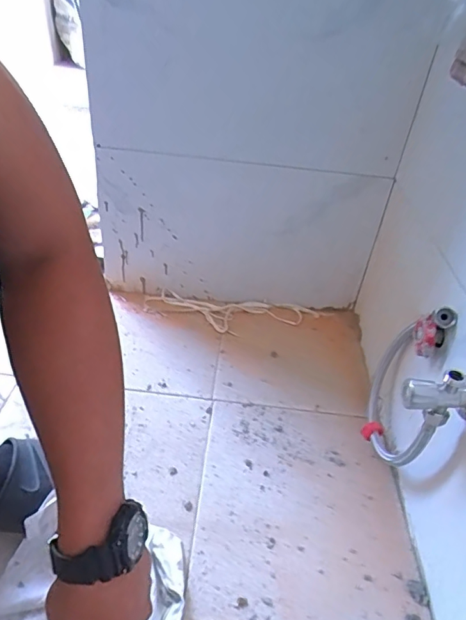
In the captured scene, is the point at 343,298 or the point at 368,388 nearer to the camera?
the point at 368,388

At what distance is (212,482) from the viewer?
608 mm

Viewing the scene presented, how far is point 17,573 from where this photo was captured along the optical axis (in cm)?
49.5

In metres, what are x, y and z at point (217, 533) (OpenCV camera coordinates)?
(-0.018, 0.271, 0.555)

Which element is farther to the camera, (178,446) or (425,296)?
(425,296)

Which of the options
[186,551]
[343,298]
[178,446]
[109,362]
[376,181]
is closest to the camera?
[109,362]

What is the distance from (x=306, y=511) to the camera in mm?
587

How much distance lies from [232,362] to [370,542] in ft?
1.14

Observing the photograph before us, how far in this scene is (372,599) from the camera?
0.51m

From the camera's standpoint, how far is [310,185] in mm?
767

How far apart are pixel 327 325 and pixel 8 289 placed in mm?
676

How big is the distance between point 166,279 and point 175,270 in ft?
0.08

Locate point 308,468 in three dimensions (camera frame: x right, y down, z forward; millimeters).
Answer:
(106, 221, 637)

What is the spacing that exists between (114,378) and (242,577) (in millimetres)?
310

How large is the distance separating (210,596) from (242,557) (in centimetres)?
5.6

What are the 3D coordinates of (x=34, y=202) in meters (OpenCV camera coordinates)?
(-0.130, -0.071, 0.300)

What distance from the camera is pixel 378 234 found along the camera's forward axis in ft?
2.55

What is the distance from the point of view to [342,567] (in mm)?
537

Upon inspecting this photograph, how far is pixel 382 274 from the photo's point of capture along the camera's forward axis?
0.84 meters

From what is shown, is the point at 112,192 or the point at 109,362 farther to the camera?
the point at 112,192

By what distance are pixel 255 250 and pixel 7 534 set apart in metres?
0.60

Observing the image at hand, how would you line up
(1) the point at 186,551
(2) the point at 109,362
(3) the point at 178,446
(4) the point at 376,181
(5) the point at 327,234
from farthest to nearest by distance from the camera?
(5) the point at 327,234, (4) the point at 376,181, (3) the point at 178,446, (1) the point at 186,551, (2) the point at 109,362

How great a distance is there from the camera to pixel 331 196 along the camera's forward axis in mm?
764
